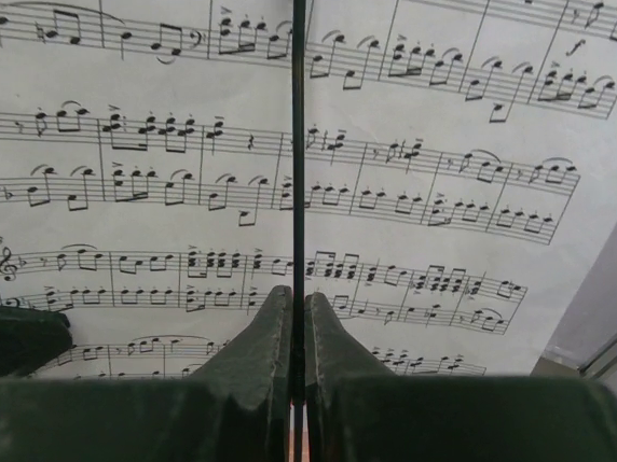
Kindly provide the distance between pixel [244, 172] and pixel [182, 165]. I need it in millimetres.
Approx. 19 mm

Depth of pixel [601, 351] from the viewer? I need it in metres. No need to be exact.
Approx. 0.78 m

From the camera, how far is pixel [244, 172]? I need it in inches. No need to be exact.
Approx. 6 in

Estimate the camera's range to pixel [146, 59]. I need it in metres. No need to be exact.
Approx. 0.13 m

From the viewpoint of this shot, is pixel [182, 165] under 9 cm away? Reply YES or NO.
NO

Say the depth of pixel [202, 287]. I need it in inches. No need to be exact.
Approx. 7 in

